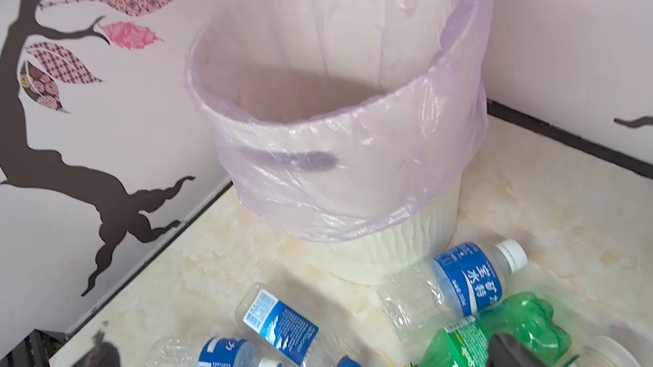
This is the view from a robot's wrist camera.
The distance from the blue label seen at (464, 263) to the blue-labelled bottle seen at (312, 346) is 181 mm.
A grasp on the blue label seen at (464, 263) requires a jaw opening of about 46 mm.
